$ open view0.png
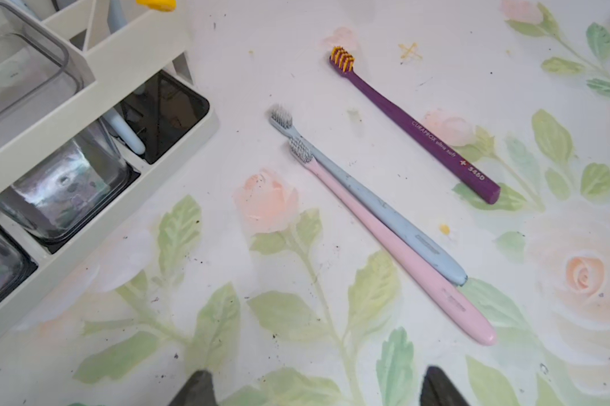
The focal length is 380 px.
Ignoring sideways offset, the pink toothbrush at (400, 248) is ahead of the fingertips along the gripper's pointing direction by 14.9 cm.
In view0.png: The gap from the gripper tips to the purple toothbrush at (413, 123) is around 24.9 cm.
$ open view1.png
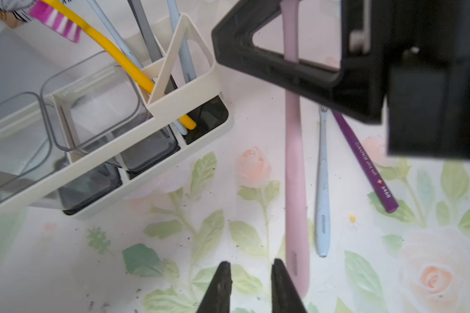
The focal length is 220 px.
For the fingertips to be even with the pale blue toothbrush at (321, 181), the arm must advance 16.2 cm.
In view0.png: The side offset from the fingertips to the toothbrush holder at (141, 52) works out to 9.8 cm left.
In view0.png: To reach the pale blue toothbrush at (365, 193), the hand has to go right.
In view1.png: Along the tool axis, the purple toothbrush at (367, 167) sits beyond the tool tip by 16.7 cm.
